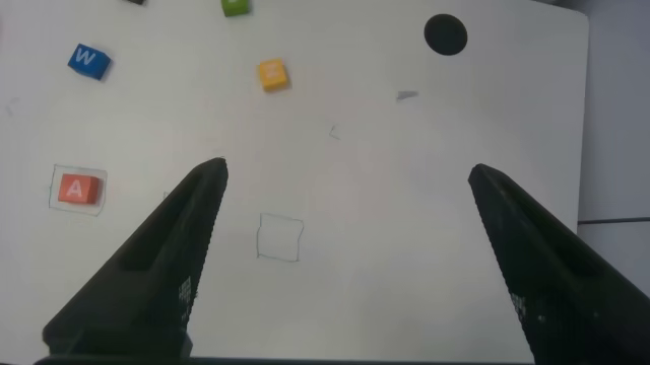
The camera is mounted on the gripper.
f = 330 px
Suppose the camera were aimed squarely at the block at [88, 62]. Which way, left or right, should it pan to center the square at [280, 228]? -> Right
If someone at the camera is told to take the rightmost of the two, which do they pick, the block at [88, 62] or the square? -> The square
